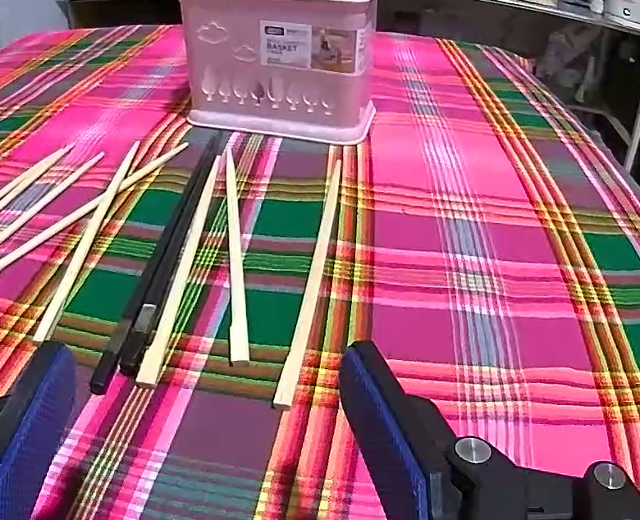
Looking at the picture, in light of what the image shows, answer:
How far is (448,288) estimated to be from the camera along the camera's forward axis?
0.831ft

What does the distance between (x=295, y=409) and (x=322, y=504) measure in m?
0.042

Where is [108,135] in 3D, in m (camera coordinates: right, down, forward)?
(-0.166, -0.099, 0.369)

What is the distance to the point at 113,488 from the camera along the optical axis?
0.154 metres

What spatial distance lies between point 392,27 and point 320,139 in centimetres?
132.0

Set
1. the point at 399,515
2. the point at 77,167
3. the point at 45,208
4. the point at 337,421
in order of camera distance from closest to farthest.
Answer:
the point at 399,515 → the point at 337,421 → the point at 45,208 → the point at 77,167

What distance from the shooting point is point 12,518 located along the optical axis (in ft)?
0.208

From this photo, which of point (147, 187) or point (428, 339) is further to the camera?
point (147, 187)

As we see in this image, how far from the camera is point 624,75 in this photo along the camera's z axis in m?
1.378

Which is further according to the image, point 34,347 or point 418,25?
point 418,25

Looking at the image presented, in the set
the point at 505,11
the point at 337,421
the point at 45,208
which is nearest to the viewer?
the point at 337,421

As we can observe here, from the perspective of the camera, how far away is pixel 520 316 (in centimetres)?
23.9

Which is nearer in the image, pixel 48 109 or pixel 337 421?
pixel 337 421

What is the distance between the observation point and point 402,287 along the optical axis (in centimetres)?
25.3

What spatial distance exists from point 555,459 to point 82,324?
21.5 cm

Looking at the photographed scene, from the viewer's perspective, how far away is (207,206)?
29.5 cm

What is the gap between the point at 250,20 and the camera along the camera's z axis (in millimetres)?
333

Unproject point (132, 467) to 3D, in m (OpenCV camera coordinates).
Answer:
(-0.064, 0.076, 0.162)

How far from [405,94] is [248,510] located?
41.5 centimetres

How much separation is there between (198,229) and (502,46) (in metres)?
1.554

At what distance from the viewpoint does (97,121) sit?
1.286 ft

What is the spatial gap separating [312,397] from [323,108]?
0.773ft

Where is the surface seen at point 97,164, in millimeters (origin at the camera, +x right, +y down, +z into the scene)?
(-159, -69, 334)
